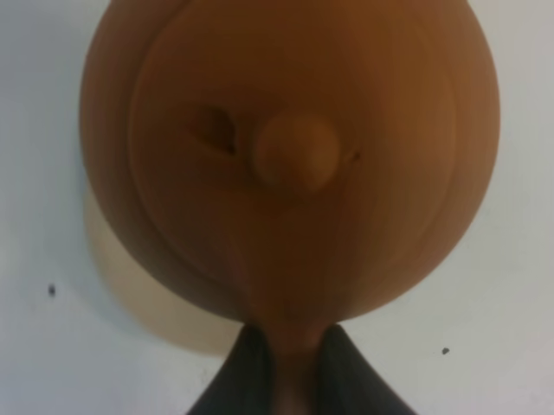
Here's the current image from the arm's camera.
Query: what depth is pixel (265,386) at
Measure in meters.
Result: roughly 0.098 metres
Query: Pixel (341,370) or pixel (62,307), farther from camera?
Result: pixel (62,307)
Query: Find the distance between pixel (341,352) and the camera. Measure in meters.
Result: roughly 0.104 metres
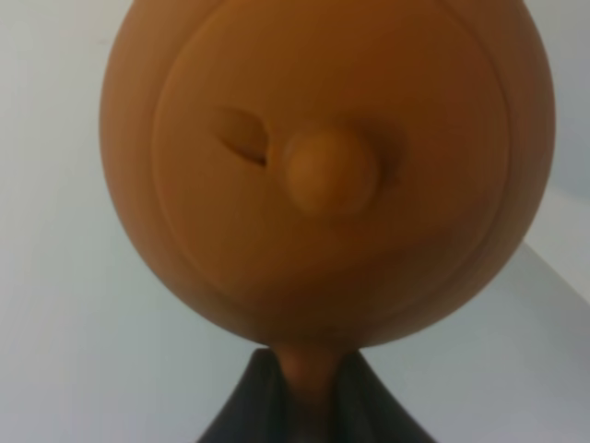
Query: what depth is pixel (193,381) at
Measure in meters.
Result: roughly 0.269 metres
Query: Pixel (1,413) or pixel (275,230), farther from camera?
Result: pixel (1,413)
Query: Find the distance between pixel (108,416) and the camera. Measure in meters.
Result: roughly 0.271 metres
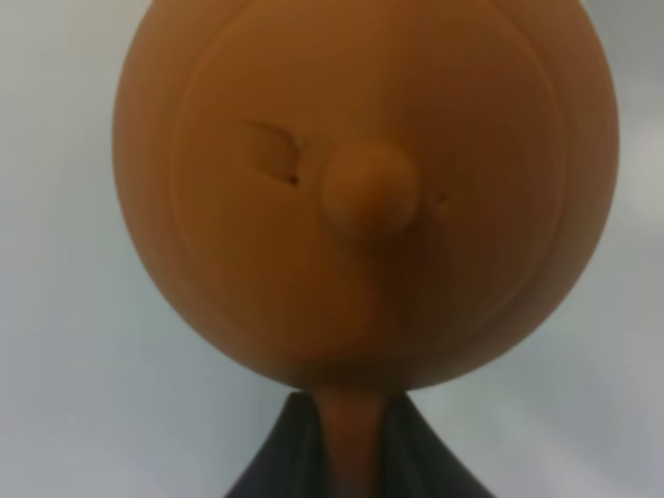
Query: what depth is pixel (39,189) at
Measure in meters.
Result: roughly 0.240 metres
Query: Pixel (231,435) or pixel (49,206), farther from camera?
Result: pixel (231,435)
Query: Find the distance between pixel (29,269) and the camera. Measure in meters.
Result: roughly 0.247 metres
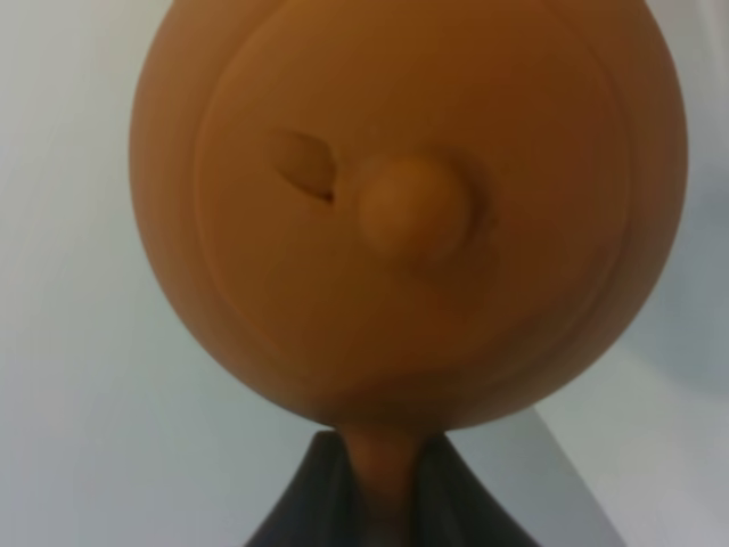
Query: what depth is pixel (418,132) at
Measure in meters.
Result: roughly 0.097 metres
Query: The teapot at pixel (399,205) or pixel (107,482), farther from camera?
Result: pixel (107,482)
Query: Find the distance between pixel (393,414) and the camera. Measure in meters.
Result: roughly 0.114 metres
